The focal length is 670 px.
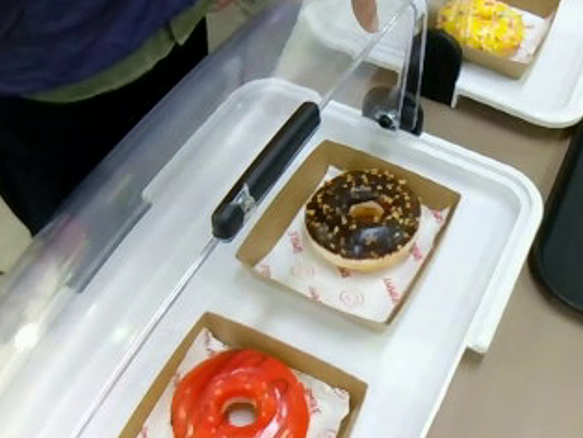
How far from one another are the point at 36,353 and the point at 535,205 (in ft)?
1.385

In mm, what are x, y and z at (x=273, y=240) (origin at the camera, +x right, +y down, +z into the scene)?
(-15, 17, 543)

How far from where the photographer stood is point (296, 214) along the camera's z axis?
561mm

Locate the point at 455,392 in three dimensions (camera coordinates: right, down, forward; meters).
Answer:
(0.117, 0.126, 0.464)

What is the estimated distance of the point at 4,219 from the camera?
1.754 meters

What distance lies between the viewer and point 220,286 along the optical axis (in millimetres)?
525

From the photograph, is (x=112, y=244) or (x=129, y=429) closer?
(x=129, y=429)

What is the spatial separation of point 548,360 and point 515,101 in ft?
0.892

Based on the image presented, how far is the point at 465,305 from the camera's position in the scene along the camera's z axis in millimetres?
504

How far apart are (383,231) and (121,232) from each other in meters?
0.215

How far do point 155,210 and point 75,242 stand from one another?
0.074 m

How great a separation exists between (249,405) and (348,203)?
0.610 feet

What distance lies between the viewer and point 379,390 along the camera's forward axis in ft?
1.525

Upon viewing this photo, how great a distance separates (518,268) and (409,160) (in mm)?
148

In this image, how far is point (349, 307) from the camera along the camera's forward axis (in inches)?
19.92

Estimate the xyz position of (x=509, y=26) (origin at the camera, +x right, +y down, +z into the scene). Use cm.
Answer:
(23.0, -21.3, 68.1)

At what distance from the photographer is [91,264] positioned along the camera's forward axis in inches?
20.89

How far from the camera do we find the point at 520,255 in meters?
0.504

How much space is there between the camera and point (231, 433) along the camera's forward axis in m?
0.420

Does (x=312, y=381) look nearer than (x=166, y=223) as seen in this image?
Yes

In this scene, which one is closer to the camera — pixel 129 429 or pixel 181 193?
pixel 129 429
